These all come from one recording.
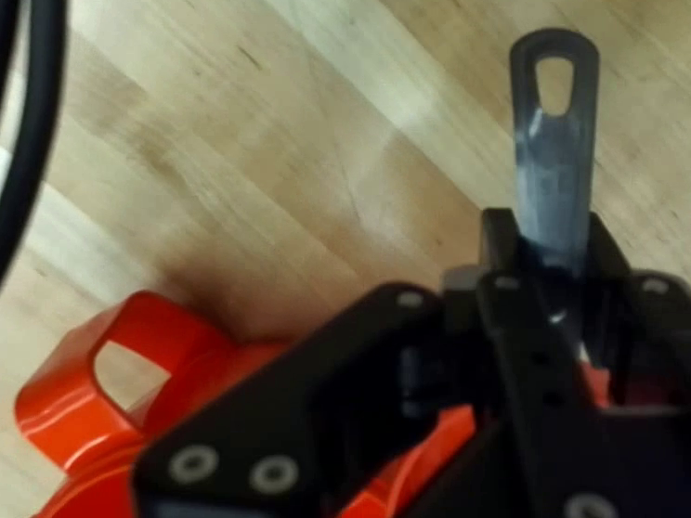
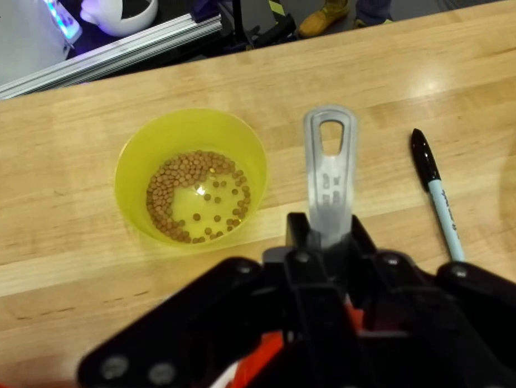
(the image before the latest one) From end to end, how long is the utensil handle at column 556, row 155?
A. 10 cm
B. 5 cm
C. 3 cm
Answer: B. 5 cm
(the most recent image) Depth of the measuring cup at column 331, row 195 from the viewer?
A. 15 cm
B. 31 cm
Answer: A. 15 cm
